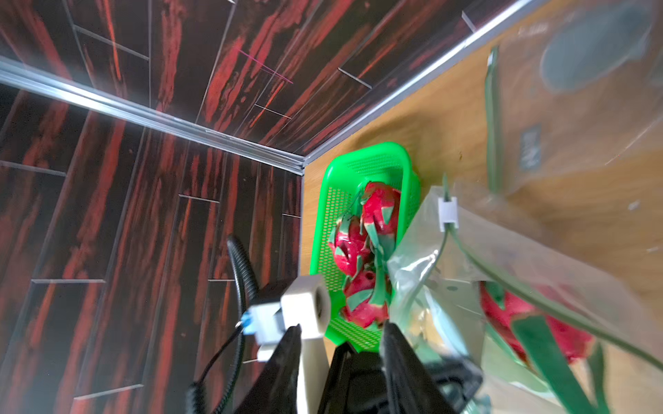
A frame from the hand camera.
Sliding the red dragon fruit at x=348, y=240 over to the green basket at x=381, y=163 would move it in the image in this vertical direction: up.
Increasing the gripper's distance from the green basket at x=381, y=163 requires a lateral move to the left.
